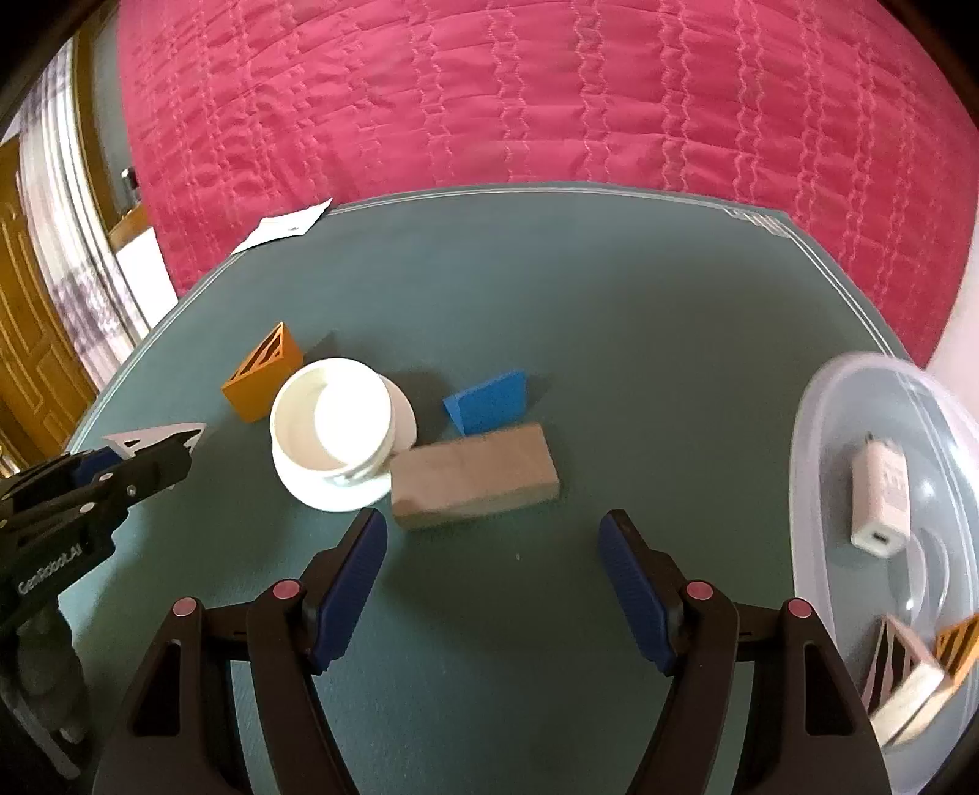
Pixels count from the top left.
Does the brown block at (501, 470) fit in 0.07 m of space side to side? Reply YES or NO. YES
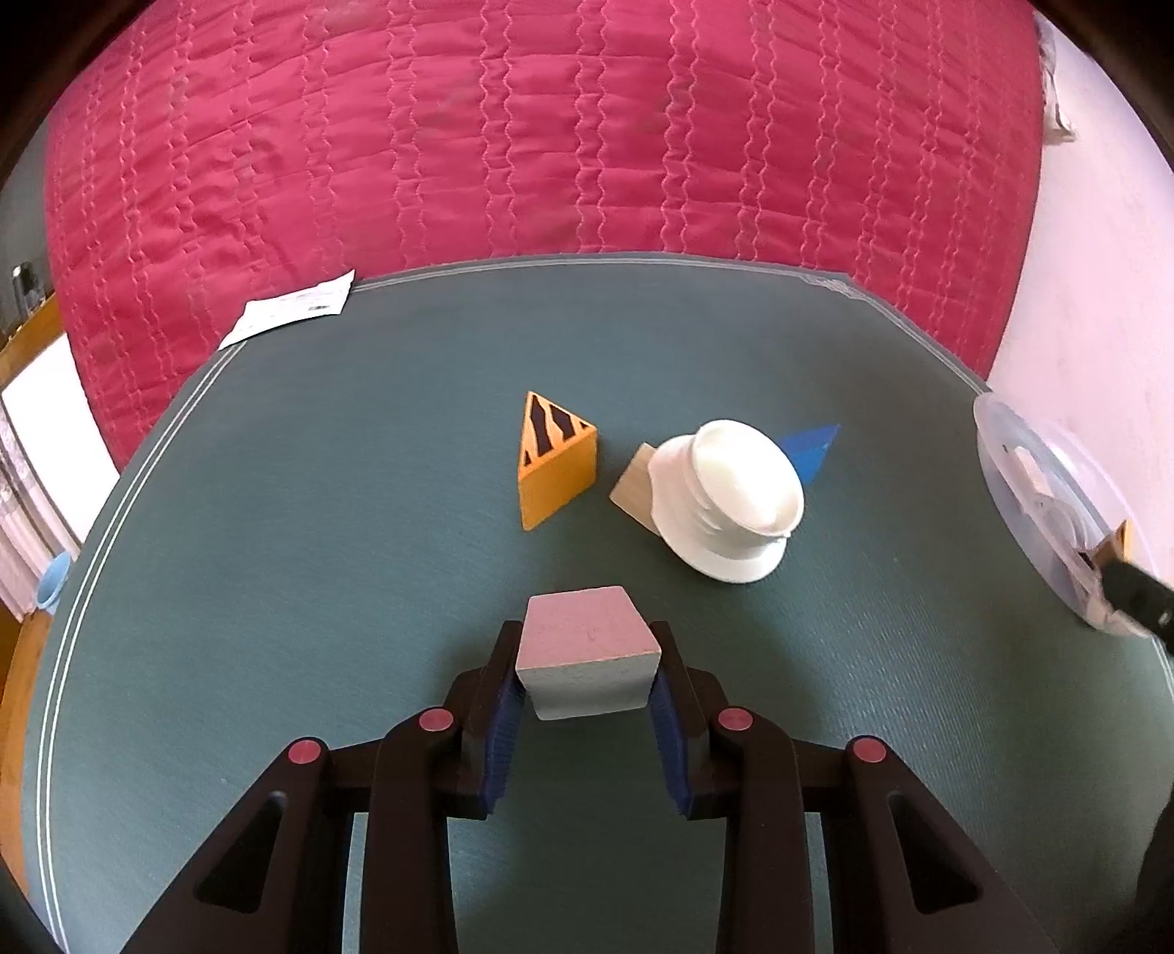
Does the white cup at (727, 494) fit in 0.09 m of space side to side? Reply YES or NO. YES
